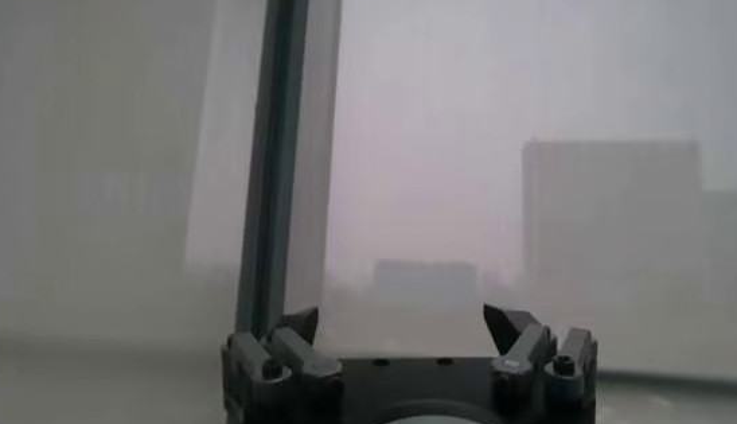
Q: Can you measure the point at (464, 168) to the point at (162, 139)?
(A) 0.699 m (B) 0.409 m
A: (A)
Q: Tell me how far into the scene the point at (670, 397) sits, measured from the camera.
(A) 0.756 m (B) 2.630 m (C) 1.410 m (D) 4.906 m
A: (A)
Q: Measure the straight-line distance from the point at (670, 397) to the point at (455, 236).
(A) 0.991 m (B) 0.473 m
A: (B)
Q: How far off is the point at (54, 4) from the point at (128, 88)?
(A) 0.073 m (B) 0.717 m (C) 0.335 m (D) 0.157 m
A: (C)
Q: Looking at this photo, what's the depth of the point at (166, 229)?
(A) 1.941 m (B) 1.009 m
A: (B)
Q: Checking: how far is the point at (162, 139) from my camera right now?
(A) 1.629 m (B) 1.046 m
A: (B)
Q: Which is the closer of the two, the point at (54, 4) or the point at (464, 168)?
(A) the point at (54, 4) (B) the point at (464, 168)
A: (B)
Q: the camera and the point at (128, 88) less than 2 m apart?
(A) Yes (B) No
A: (A)
